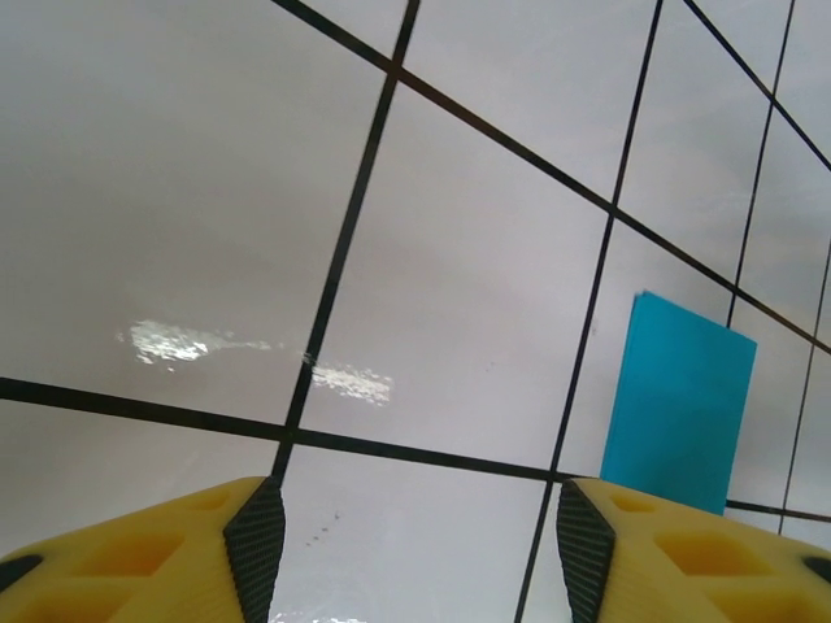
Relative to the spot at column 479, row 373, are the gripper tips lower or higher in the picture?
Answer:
Lower
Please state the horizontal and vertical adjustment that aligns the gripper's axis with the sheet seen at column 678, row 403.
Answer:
Right by 0.113 metres, down by 0.061 metres
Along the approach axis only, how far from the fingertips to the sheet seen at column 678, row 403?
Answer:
Roughly 0.114 metres
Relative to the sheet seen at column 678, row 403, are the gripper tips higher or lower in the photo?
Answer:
Lower
